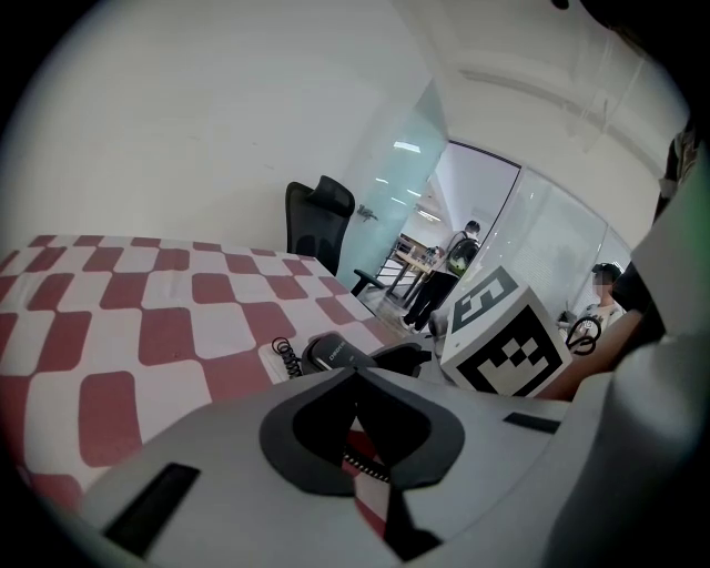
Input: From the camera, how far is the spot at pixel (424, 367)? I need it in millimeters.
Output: ~133 millimeters
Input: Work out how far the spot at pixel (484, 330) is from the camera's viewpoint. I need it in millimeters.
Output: ~72 millimeters
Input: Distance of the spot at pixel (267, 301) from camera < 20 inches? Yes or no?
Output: Yes
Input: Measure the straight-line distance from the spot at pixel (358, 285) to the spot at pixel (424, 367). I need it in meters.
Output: ~1.065 meters
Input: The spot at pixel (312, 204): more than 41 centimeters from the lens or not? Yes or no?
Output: Yes
